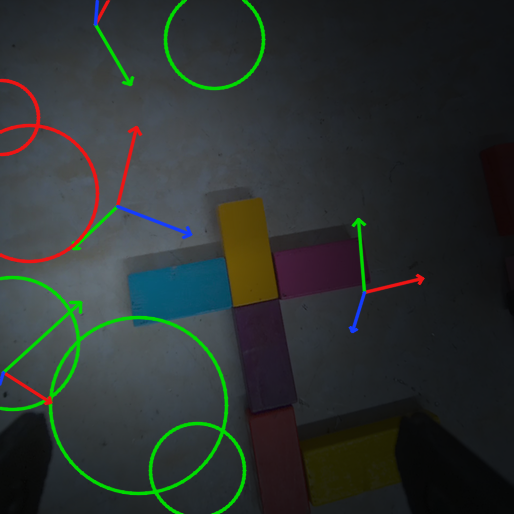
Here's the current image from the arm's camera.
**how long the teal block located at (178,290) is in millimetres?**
59

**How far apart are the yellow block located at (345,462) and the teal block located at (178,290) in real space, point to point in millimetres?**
136

